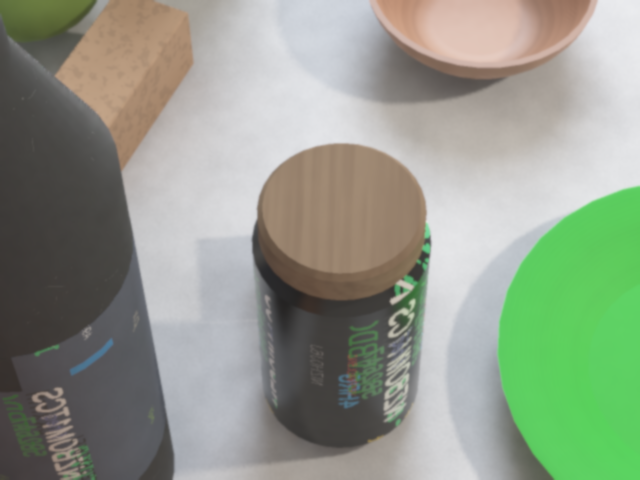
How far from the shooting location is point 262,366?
587 mm

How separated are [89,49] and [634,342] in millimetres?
260

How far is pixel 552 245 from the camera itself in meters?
0.63

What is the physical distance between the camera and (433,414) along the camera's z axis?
0.61 metres

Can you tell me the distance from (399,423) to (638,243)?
0.422 feet

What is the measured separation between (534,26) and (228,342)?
0.699 feet

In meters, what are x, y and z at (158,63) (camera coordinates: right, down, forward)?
(-0.069, -0.076, 0.670)

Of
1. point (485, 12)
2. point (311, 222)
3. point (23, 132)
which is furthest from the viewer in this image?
point (485, 12)

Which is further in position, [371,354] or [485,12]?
[485,12]

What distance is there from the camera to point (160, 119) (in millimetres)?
691

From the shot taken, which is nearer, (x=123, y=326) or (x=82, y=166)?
(x=82, y=166)

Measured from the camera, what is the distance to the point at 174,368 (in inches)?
24.42

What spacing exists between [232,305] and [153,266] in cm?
3.9

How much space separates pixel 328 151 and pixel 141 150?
174mm

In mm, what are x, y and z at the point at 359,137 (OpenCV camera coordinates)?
(17, -45, 685)

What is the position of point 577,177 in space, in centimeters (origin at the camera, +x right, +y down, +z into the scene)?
(11.1, -2.7, 67.2)

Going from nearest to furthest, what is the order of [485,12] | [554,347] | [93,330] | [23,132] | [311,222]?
1. [23,132]
2. [93,330]
3. [311,222]
4. [554,347]
5. [485,12]

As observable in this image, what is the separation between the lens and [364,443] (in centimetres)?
59.3

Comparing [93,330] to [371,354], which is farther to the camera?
[371,354]

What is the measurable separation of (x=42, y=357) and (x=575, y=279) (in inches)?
10.00

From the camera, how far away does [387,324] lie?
0.53m

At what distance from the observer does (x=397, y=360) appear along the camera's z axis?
21.77 inches

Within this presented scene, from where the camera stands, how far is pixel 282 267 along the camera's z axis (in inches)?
20.02
